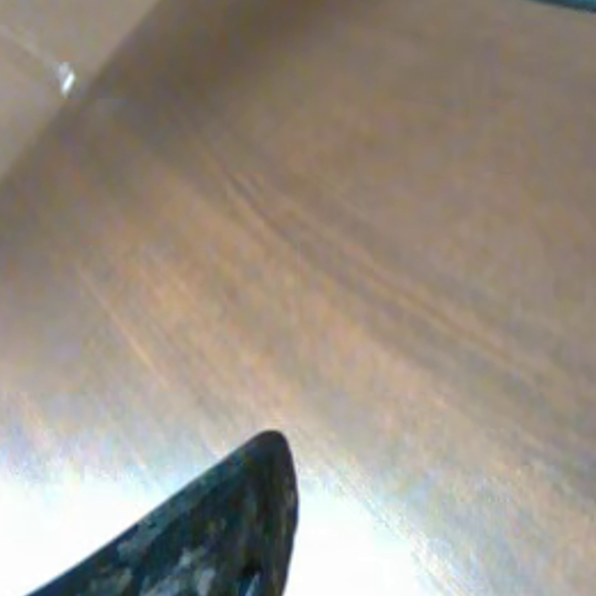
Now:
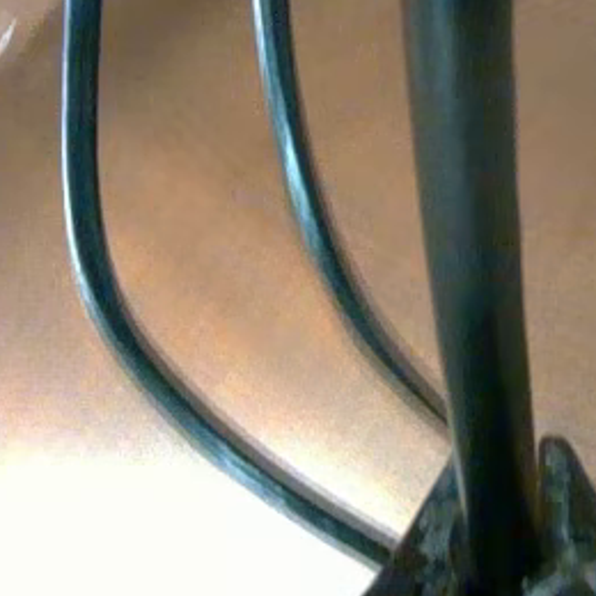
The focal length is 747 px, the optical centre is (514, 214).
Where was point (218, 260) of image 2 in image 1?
[265, 302]
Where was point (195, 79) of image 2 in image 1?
[249, 126]
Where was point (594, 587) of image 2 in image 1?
on the gripper
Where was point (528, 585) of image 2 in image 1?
on the gripper
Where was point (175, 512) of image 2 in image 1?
hidden
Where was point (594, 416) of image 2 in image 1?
out of view
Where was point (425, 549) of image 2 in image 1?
on the gripper
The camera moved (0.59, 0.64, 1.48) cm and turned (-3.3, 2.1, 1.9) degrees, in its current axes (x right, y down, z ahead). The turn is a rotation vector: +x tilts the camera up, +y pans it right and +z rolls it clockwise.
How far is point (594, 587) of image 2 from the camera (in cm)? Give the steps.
Same point in image 1: it moves with the camera, so can't triangulate
Estimated depth ≈ 6.0 cm
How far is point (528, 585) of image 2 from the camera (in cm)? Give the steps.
Same point in image 1: it moves with the camera, so can't triangulate
Estimated depth ≈ 6.1 cm
